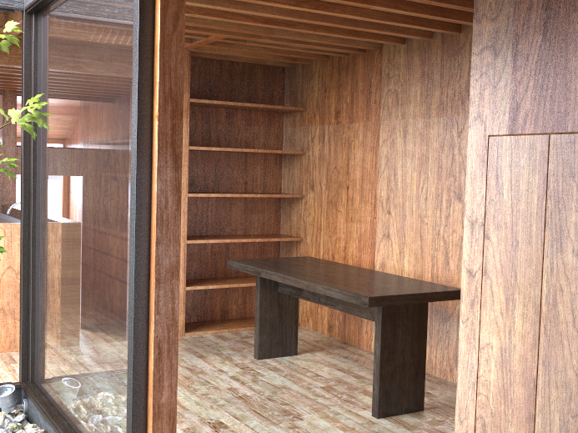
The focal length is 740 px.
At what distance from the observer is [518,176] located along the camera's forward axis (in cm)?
339

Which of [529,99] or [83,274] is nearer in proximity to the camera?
[529,99]

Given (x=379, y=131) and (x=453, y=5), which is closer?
(x=453, y=5)

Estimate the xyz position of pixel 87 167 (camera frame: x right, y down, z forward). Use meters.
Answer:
(-0.96, -0.23, 3.51)

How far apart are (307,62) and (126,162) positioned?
3614 millimetres

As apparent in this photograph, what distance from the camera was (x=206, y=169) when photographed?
253 inches

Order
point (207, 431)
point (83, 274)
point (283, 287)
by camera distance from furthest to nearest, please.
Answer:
point (283, 287) → point (207, 431) → point (83, 274)

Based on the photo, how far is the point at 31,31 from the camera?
14.5ft

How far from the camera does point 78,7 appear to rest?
3.63 m

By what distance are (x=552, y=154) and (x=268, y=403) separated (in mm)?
2169

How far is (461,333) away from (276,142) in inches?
136

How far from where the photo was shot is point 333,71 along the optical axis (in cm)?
610

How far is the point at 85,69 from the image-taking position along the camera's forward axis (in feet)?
11.6

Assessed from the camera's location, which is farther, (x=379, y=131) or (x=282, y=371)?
(x=379, y=131)

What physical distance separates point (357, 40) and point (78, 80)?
96.7 inches

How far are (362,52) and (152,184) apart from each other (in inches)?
133

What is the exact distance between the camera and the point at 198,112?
6338 mm

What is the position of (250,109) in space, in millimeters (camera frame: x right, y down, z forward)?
(-338, -939, 6498)

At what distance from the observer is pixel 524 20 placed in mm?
3352

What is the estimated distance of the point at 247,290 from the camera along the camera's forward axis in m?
6.71

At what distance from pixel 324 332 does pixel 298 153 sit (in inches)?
61.2

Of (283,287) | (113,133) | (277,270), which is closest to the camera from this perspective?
(113,133)

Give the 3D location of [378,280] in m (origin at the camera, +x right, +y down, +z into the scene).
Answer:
(0.54, 0.39, 4.50)
